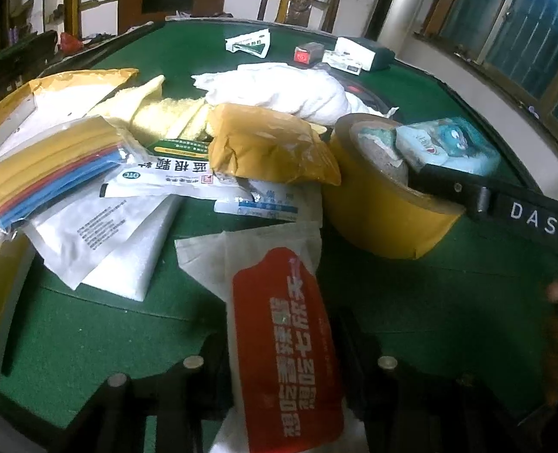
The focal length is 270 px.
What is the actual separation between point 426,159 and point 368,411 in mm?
138

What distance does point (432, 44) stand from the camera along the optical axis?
1.44 meters

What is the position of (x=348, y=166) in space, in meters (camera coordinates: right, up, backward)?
(0.040, 0.034, -0.145)

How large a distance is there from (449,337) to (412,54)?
239.4 cm

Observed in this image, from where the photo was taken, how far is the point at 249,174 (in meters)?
0.13

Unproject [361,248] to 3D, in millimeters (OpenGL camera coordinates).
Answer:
(54, -14, -167)

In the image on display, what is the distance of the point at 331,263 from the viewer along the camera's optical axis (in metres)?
0.16

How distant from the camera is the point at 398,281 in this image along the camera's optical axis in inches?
6.19

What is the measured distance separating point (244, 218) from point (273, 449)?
0.13 metres

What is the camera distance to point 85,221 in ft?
0.34

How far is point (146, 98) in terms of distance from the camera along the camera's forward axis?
14.3 cm

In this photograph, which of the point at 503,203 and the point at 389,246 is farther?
the point at 389,246

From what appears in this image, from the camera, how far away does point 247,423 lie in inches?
2.36

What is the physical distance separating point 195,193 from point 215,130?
1.42 inches

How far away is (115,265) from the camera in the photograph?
0.353 feet

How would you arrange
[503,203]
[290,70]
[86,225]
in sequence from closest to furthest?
[503,203] → [86,225] → [290,70]

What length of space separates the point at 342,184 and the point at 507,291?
0.20 meters

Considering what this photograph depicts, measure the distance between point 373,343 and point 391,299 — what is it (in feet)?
0.24

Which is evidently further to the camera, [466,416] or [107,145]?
[107,145]

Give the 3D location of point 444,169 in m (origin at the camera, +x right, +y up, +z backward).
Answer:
(0.092, 0.034, -0.125)

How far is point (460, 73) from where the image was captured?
3.976ft

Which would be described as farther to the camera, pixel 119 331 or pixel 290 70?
pixel 290 70

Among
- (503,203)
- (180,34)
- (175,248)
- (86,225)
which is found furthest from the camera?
(180,34)
